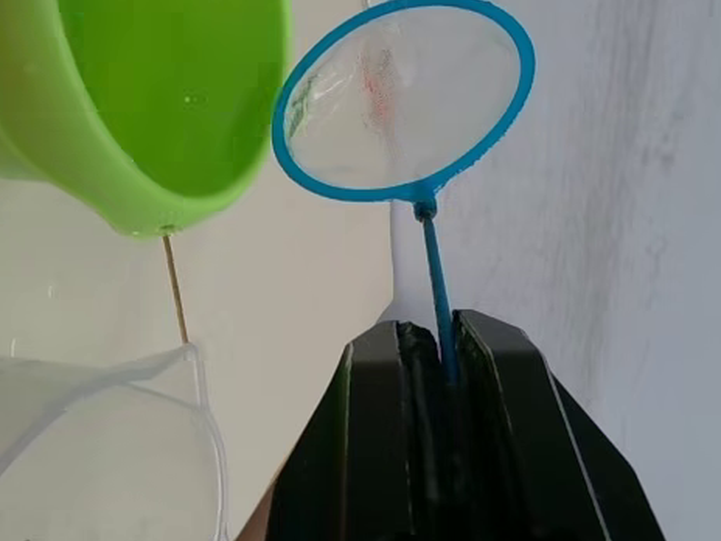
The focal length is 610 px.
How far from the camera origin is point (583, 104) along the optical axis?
2.011 feet

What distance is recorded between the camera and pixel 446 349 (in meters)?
0.08

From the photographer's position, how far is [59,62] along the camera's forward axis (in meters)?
0.13

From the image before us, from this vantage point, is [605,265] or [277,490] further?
[605,265]

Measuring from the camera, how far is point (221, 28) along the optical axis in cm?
20.3

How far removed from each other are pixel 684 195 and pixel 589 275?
14.5 centimetres

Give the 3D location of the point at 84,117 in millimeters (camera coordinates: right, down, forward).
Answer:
(-62, -34, 139)

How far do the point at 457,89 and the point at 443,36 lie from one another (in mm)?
18

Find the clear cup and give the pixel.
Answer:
[42, 510]

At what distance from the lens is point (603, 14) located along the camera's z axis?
22.62 inches

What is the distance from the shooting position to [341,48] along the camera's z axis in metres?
0.19

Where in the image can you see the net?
(401, 98)

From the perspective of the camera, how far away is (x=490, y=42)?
176mm

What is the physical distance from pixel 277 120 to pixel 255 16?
0.124ft

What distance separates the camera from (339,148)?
18.3cm

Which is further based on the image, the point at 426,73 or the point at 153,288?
the point at 153,288

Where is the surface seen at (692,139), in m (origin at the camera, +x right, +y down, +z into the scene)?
(0.310, -0.123, 0.556)

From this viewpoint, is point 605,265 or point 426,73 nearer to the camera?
point 426,73
